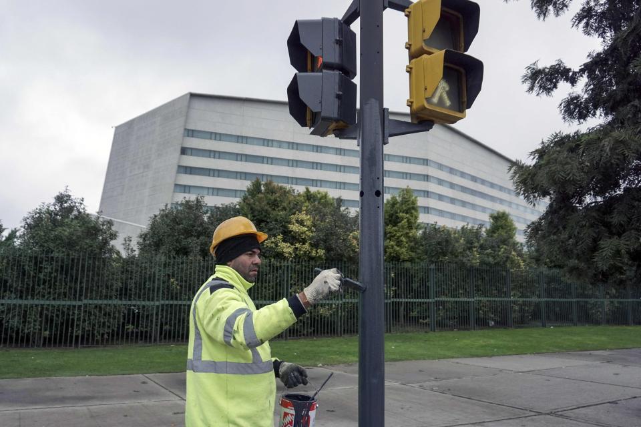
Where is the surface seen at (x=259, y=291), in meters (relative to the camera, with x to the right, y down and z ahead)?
(-1.73, 2.22, 14.59)

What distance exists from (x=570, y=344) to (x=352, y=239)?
24.1 ft

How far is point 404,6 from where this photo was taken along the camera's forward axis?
3207 mm

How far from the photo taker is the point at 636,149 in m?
5.72

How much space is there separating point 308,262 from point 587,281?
10.4 m

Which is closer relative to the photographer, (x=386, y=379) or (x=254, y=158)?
(x=386, y=379)

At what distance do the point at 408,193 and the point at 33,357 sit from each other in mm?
23198

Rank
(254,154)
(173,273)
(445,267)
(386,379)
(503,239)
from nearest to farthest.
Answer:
(386,379), (173,273), (445,267), (503,239), (254,154)

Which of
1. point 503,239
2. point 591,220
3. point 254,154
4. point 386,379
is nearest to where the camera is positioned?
point 591,220

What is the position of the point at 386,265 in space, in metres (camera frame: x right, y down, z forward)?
(2.17, 1.71, 16.78)

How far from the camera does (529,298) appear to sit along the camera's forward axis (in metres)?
20.1

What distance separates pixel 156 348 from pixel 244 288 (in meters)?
10.4

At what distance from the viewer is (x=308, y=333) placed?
15.2 metres

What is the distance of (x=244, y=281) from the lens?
9.30 ft

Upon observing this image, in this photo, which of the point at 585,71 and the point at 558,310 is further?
the point at 558,310

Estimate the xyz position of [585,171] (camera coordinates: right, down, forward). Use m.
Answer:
(3.15, -0.50, 6.12)

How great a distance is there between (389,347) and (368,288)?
1067cm

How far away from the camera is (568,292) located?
2134 cm

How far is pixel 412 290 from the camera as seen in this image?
1702cm

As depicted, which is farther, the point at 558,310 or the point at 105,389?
the point at 558,310

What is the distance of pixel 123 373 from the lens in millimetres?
8531

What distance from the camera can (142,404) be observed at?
6.25 meters

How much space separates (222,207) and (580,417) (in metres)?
13.8
